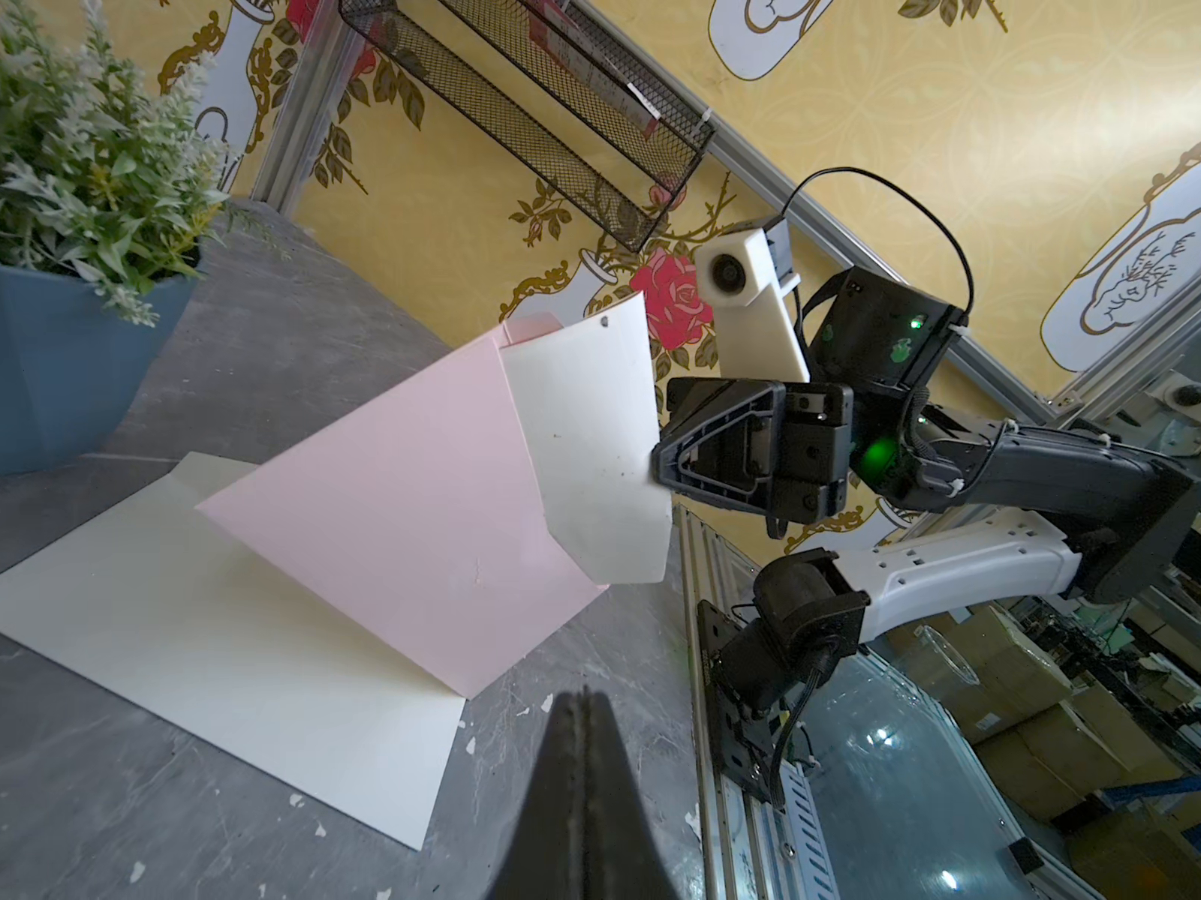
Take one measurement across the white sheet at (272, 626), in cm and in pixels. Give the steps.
Real size: about 21.9 cm
Edge pixels: (82, 525), (457, 724)
Size in the image = sqrt((457 - 82)^2 + (724 - 525)^2) = 425 px
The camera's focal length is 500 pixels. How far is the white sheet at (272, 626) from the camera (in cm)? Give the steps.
Distance = focal length * real size / size in the image = 500 * 21.9 / 425 = 25.8 cm
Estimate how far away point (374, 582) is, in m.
0.239
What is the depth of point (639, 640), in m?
0.476
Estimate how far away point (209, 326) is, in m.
0.425
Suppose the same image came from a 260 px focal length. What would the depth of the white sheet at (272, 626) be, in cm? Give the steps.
Distance = focal length * real size / size in the image = 260 * 21.9 / 425 = 13.4 cm
